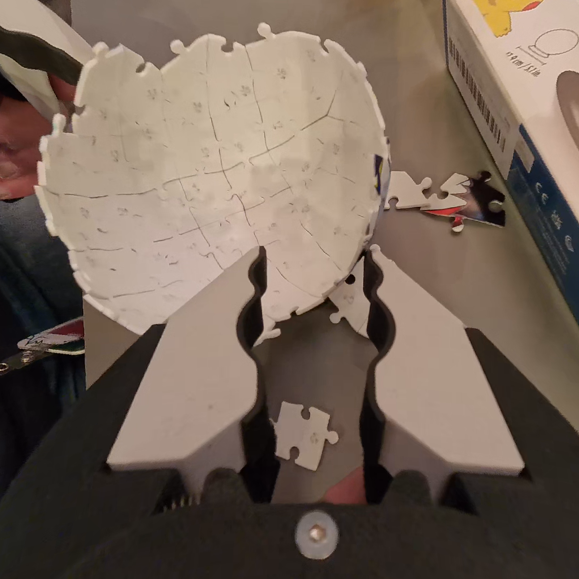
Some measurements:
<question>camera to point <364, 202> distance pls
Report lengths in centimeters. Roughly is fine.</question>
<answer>about 14 cm</answer>
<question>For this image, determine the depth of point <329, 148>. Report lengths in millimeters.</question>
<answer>about 160 mm</answer>
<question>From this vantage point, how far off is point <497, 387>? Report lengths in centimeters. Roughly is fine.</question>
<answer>about 7 cm</answer>
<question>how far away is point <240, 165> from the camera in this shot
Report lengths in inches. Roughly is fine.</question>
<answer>about 7 in</answer>
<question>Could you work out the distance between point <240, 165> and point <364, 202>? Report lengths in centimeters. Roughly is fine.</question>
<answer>about 7 cm</answer>
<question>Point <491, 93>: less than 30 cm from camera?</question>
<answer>yes</answer>
